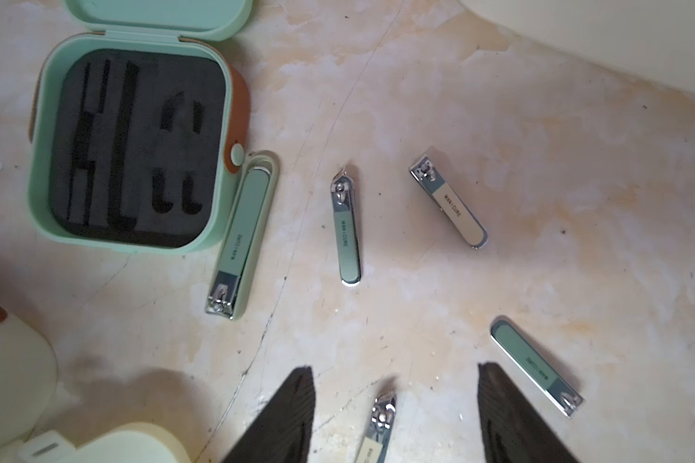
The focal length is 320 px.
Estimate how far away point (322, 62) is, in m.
0.194
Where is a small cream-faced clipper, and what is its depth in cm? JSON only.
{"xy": [425, 174], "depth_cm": 18.4}
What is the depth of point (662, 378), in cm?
17.3
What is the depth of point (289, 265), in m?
0.185
